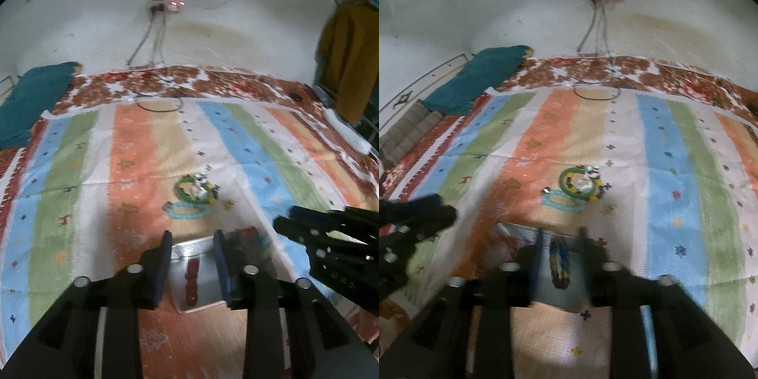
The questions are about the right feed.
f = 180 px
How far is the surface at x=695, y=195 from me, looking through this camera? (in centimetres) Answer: 29.8 centimetres from the camera.
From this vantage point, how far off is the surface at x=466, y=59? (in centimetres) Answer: It's about 85.0 centimetres away.
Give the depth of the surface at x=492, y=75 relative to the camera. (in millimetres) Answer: Estimated at 710 millimetres.
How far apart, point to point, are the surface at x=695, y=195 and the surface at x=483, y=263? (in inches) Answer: Close to 16.3 inches.
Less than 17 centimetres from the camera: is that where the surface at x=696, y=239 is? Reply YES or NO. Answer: NO
